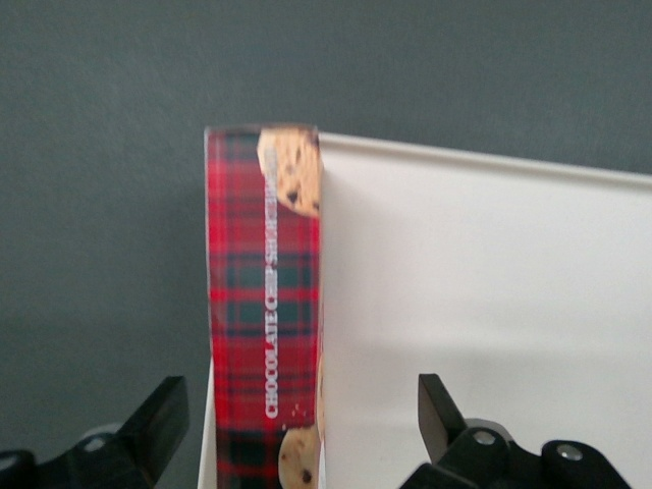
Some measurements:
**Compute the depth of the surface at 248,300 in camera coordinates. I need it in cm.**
14.5 cm

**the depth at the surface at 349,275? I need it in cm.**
21.6 cm

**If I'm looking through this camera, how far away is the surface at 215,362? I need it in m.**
0.149 m

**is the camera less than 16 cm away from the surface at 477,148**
no

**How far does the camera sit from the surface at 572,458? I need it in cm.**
9.1 cm

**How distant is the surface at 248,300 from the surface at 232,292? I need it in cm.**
0.6 cm

